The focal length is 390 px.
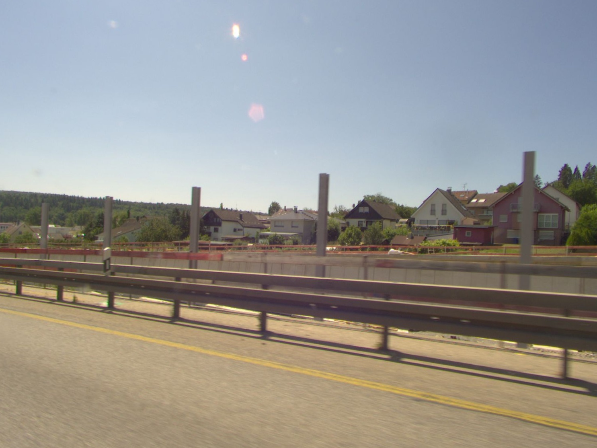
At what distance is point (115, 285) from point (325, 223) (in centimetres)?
576

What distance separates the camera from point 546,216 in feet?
219

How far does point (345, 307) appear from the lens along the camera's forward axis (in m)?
33.0

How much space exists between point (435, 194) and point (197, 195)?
72.0m

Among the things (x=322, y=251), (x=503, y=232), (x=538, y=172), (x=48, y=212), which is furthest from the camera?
(x=503, y=232)

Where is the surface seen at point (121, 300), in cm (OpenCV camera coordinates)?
(-426, 177, 931)

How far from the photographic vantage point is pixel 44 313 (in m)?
7.45

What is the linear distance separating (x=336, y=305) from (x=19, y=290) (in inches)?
1023

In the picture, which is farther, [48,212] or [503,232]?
[503,232]

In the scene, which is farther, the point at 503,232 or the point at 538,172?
the point at 503,232

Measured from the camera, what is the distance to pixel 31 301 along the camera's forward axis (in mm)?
8829

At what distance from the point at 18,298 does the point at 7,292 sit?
1413 mm

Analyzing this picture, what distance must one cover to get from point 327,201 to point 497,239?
68.8 m

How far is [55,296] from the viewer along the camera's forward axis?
978 centimetres

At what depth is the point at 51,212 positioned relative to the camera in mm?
18909

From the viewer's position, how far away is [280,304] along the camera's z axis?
36.1 metres

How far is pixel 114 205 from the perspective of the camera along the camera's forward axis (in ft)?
53.9

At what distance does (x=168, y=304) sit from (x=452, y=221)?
75549mm

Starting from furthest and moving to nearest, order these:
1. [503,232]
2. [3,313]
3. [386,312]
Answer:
1. [503,232]
2. [386,312]
3. [3,313]

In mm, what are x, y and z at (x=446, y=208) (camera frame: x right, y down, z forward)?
(28465, -2919, 77477)

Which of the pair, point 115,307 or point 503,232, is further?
point 503,232

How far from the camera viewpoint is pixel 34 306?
323 inches

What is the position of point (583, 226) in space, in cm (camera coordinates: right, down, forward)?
(4063, 36, 5819)
